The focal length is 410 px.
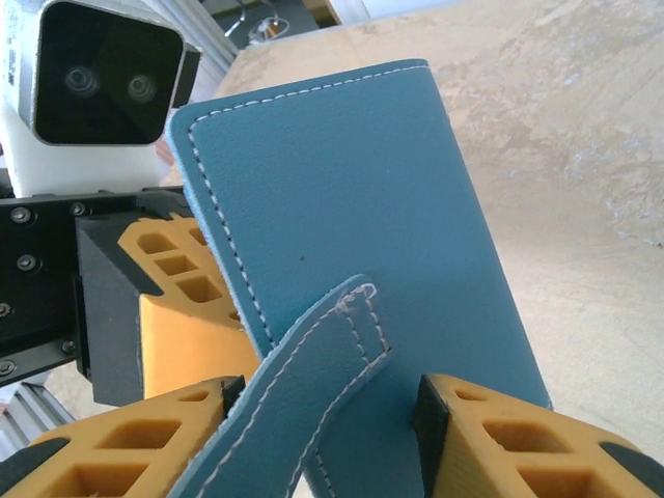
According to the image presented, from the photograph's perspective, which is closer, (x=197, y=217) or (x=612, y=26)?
(x=197, y=217)

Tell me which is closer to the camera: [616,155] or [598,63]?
[616,155]

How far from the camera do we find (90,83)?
0.121 metres

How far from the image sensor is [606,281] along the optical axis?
12.19 inches

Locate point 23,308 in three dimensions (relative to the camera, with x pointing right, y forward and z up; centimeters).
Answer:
(-9.6, 12.7, -2.0)

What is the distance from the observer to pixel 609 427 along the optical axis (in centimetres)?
27.0

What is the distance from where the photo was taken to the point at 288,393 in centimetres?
7.2

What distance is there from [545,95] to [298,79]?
39.4 cm

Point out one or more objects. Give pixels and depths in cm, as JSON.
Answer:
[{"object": "holder", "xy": [342, 197], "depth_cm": 8.8}]

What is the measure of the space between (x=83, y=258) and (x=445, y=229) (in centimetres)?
10.2

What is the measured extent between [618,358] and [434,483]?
0.275m

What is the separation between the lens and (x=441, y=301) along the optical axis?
10.0cm

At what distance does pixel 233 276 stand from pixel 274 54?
77.5 cm

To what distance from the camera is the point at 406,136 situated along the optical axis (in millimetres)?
99

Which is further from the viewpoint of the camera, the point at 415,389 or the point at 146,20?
the point at 146,20

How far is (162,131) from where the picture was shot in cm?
14.7

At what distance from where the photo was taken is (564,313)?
1.032 feet

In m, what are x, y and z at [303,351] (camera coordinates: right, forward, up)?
(-0.005, 0.075, -0.019)
